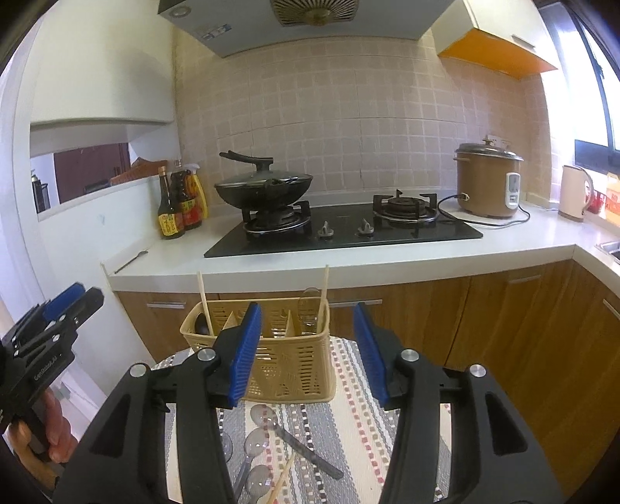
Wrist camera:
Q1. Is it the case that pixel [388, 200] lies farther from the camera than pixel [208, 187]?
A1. no

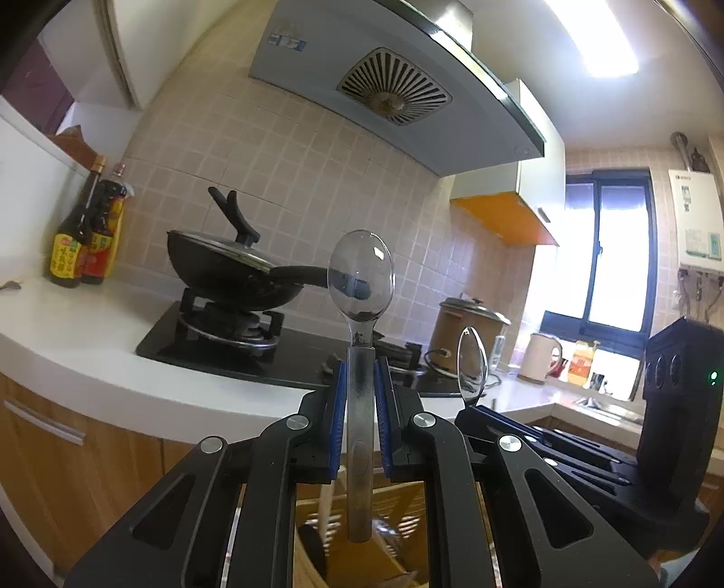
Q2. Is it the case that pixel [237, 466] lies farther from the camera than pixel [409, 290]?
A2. no

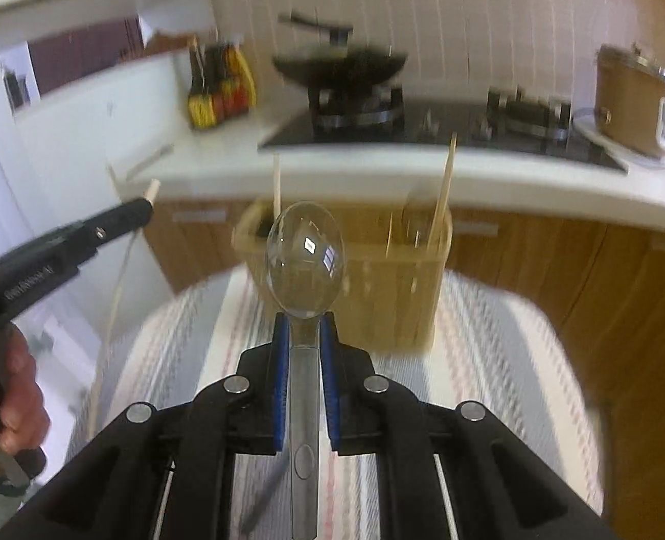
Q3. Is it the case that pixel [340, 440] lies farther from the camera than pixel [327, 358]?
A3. no

